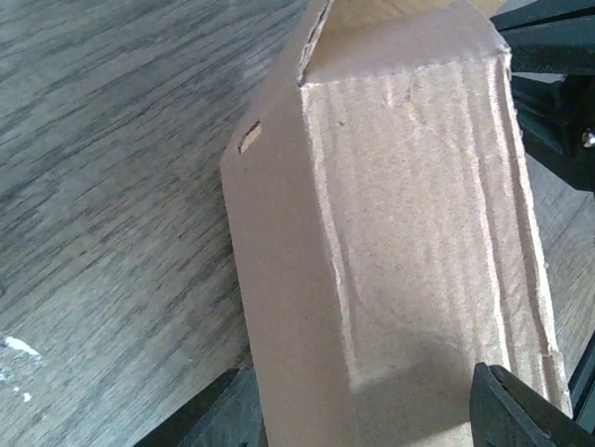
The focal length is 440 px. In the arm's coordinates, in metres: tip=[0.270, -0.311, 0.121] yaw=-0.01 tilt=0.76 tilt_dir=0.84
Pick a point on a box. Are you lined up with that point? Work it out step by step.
Box: at (389, 259)
Where the gripper would land if lowered straight down: (356, 389)
Gap right in the picture: about 0.006 m
Gap up in the picture: about 0.029 m
Picture right, in the arm's axes = (cos(yaw), sin(yaw)) = (cos(-0.01), sin(-0.01)) = (1.000, -0.010)
Picture up, in the arm's axes = (-sin(yaw), cos(yaw)) = (0.010, 1.000)
Move = gap right * picture right + gap up * picture up = 0.006 * (1.000, -0.010) + 0.029 * (0.010, 1.000) = (0.006, 0.029) m
New position = tip + move = (0.270, -0.311) + (0.006, 0.029) = (0.276, -0.282) m
Distance to move = sqrt(0.006^2 + 0.029^2) = 0.030 m
Lined up (within 0.02 m)? 0.030 >= 0.02, so no
